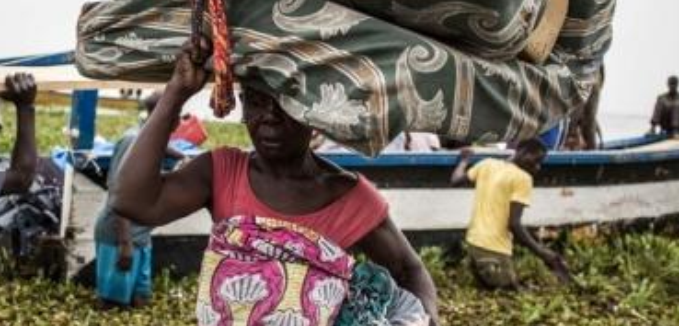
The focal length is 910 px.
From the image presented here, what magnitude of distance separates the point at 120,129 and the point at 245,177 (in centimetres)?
1404

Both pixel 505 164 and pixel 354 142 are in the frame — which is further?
pixel 505 164

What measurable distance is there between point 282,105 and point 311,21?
0.20m

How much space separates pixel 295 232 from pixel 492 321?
469cm

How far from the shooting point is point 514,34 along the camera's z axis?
2014 millimetres

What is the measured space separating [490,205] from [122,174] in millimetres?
5584

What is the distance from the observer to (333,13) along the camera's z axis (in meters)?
2.02

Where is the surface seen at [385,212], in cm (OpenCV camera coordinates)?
(12, 14, 251)

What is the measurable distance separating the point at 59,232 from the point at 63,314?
933 millimetres

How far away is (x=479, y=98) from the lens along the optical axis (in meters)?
2.07

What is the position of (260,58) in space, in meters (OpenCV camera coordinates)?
(-0.18, -0.24, 2.06)

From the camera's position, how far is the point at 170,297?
6.65 meters

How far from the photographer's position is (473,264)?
24.9 feet

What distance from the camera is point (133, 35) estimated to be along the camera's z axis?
2.24 metres

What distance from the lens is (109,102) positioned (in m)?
17.3

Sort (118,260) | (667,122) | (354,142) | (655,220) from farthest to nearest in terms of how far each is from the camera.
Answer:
(667,122), (655,220), (118,260), (354,142)

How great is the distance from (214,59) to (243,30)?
97 mm

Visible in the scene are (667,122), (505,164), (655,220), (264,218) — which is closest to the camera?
(264,218)

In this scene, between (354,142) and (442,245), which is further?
(442,245)

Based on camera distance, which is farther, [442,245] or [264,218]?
[442,245]

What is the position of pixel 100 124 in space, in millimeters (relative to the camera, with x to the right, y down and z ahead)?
(-4518, -730, 17005)

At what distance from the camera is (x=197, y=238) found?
23.5 feet

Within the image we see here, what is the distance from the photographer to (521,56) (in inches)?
89.5
